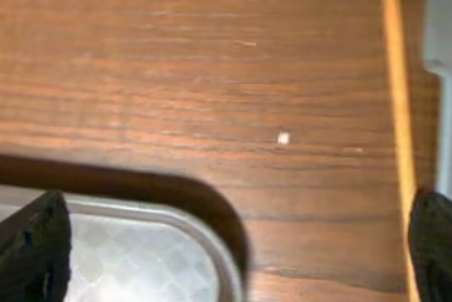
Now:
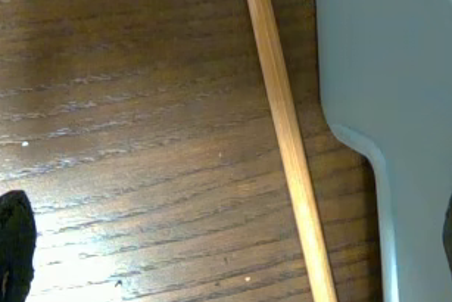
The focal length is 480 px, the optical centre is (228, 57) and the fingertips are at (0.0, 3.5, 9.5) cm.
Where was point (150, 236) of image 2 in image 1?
[308, 111]
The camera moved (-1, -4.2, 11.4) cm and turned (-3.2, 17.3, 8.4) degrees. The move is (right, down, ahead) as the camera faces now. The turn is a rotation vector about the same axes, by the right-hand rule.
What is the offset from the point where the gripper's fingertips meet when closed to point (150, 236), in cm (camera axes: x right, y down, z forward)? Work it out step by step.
Match in image 1: (308, 111)
Lens distortion: small
Without the rotation = (308, 111) rotated by (3.2, -17.3, -8.4) degrees = (167, 82)
Shift in y = 82 - 236 = -154 px
Pixels from centre = 82 - 57 = 25 px
Depth = (focal length * move down - pixels from centre * move ahead) / shift = (480 * (-4.2) - 25 * 11.4) / (-154) = (-2016 - 285) / (-154) = -2301 / (-154) = 14.9 cm
Right of the camera = (x - centre x) * depth / focal length = (150 - 228) * 14.9 / 480 = -2.4 cm
Down from the camera = (y - centre y) * depth / focal length = (236 - 57) * 14.9 / 480 = 5.6 cm
From the fingertips = (right, down, depth) - fingertips = (-2.4, 5.6, 14.9) - (0.0, 3.5, 9.5) = (-2.4, 2.1, 5.4) cm
Between the fingers? no
